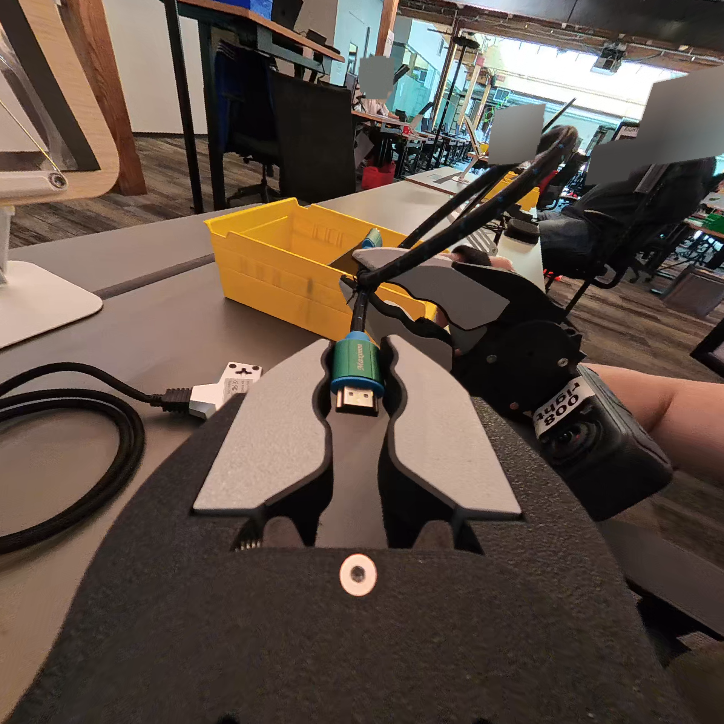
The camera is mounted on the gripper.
(1) Report the point-to-point distance between the white stand at (x=35, y=301) and the surface at (x=695, y=249). [centimetres] Tell me briefly.
Solution: Straight line: 622.7 cm.
(2) Figure out whether the silver switch at (x=235, y=382) or the grey table at (x=157, y=321) is nearer the camera. Tell me briefly.
Solution: The silver switch, by the look of it.
(3) Tell me how far into the scene the white stand at (x=35, y=301) sits, measured from the camera. [centimetres] Answer in a sentence.
Solution: I'd say 33.6 cm.
